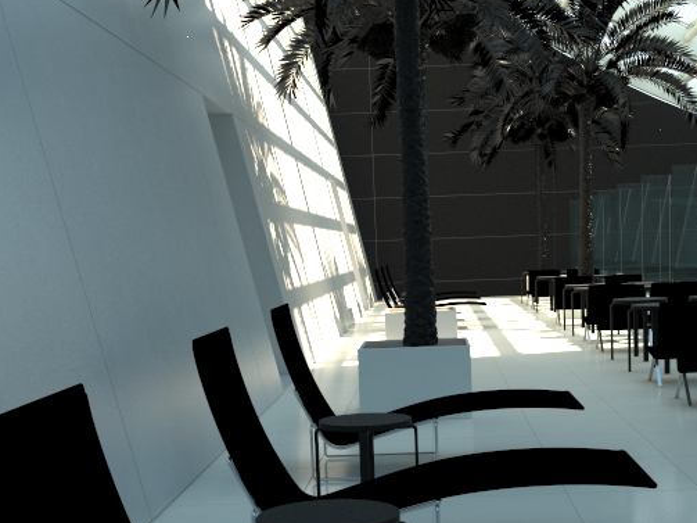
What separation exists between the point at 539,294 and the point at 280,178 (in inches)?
417

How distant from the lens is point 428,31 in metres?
16.8

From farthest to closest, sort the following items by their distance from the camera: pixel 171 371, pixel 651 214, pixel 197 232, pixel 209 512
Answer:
pixel 651 214 > pixel 197 232 > pixel 171 371 > pixel 209 512

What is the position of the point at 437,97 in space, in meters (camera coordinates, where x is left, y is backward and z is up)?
(-2.59, -35.70, 4.67)

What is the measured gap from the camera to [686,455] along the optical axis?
8.29 meters

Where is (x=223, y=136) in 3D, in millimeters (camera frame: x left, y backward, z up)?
(1509, -15164, 1493)

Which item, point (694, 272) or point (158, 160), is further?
point (694, 272)

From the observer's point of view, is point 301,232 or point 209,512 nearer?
point 209,512

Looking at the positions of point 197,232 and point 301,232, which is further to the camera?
point 301,232

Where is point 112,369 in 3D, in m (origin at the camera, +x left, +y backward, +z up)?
(1.36, -7.04, -0.63)

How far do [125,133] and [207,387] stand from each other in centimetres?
414

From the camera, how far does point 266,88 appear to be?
20.2 m

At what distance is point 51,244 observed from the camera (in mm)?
6603

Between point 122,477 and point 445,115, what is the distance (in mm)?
29852

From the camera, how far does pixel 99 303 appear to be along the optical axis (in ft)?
23.5

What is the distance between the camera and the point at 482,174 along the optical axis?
35.6 meters

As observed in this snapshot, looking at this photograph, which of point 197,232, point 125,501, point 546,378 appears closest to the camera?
point 125,501

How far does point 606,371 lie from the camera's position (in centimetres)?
1402

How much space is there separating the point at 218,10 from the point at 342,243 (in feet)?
38.8

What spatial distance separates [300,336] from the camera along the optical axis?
15816mm

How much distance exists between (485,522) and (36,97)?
137 inches

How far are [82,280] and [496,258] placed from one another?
1152 inches

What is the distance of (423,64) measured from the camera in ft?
55.7
